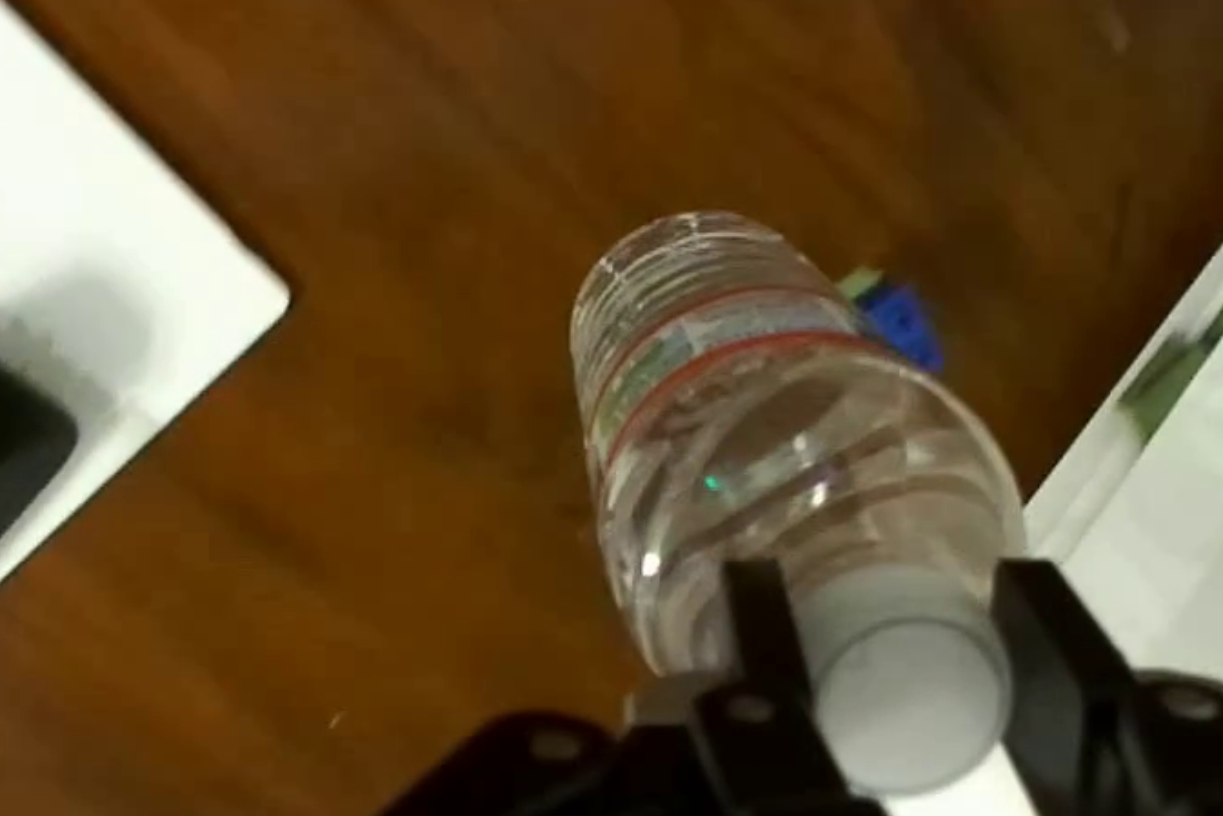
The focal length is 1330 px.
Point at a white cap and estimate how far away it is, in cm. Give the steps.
Pixel: (907, 664)
Edge pixels: (884, 565), (932, 789)
Size in pixels = √((932 - 884)² + (789 - 565)²) = 229 px
Actual size ≈ 2.8 cm
Depth = focal length · actual size / size in pixels = 1330 · 2.8 / 229 = 16.3 cm
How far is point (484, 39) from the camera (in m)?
0.423
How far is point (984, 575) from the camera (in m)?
0.175
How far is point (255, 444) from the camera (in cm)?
44.3
